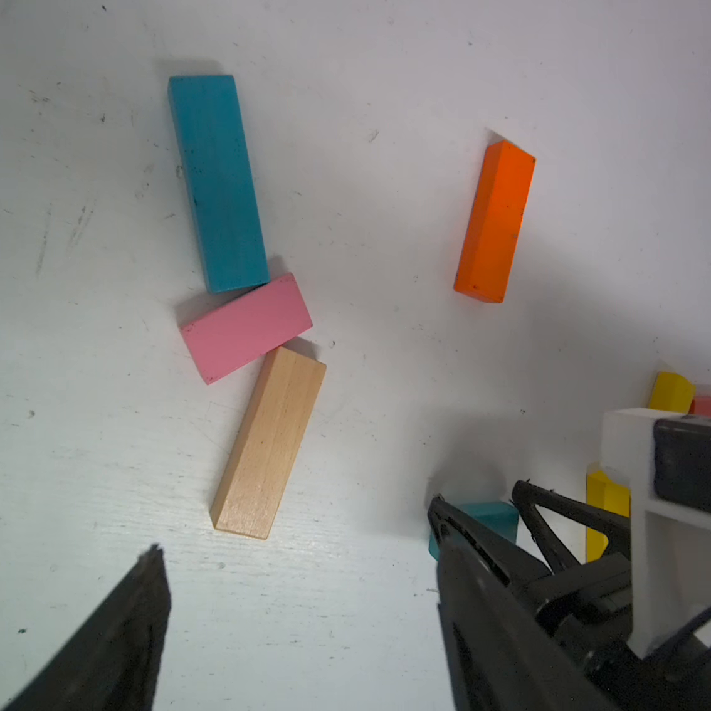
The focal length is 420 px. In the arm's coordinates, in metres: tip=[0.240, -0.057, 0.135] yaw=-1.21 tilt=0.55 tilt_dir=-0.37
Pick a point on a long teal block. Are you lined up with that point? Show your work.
Long teal block: at (215, 184)
Going straight down, the gripper lands at: (216, 419)
Gap right in the image ≈ -0.001 m
Gap up in the image ≈ 0.105 m
Image right, in the arm's axes = (cos(yaw), sin(yaw)) = (cos(-1.21), sin(-1.21)) = (0.353, -0.936)
Image up, in the arm's axes = (-sin(yaw), cos(yaw)) = (0.936, 0.353)
Move = gap right × image right + gap up × image up = -0.001 × (0.353, -0.936) + 0.105 × (0.936, 0.353) = (0.098, 0.038) m
New position = tip + move = (0.240, -0.057) + (0.098, 0.038) = (0.338, -0.019) m
Length of the move = √(0.098² + 0.038²) = 0.105 m
Lined up (within 0.02 m)? 0.105 ≥ 0.02, so no
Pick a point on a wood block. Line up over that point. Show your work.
Wood block: at (268, 441)
Going straight down, the gripper lands at: (216, 419)
Gap right in the image ≈ 0.023 m
Gap up in the image ≈ -0.010 m
Image right, in the arm's axes = (cos(yaw), sin(yaw)) = (cos(-1.21), sin(-1.21)) = (0.353, -0.936)
Image up, in the arm's axes = (-sin(yaw), cos(yaw)) = (0.936, 0.353)
Move = gap right × image right + gap up × image up = 0.023 × (0.353, -0.936) + (-0.010) × (0.936, 0.353) = (-0.001, -0.025) m
New position = tip + move = (0.240, -0.057) + (-0.001, -0.025) = (0.239, -0.082) m
Length of the move = √((-0.001)² + (-0.025)²) = 0.025 m
Lined up before the move (within 0.02 m)? 0.025 ≥ 0.02, so no
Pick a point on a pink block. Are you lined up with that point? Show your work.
Pink block: at (247, 325)
Going straight down, the gripper lands at: (216, 419)
Gap right in the image ≈ 0.012 m
Gap up in the image ≈ 0.044 m
Image right, in the arm's axes = (cos(yaw), sin(yaw)) = (cos(-1.21), sin(-1.21)) = (0.353, -0.936)
Image up, in the arm's axes = (-sin(yaw), cos(yaw)) = (0.936, 0.353)
Move = gap right × image right + gap up × image up = 0.012 × (0.353, -0.936) + 0.044 × (0.936, 0.353) = (0.045, 0.004) m
New position = tip + move = (0.240, -0.057) + (0.045, 0.004) = (0.285, -0.053) m
Length of the move = √(0.045² + 0.004²) = 0.045 m
Lined up (within 0.02 m)? 0.045 ≥ 0.02, so no
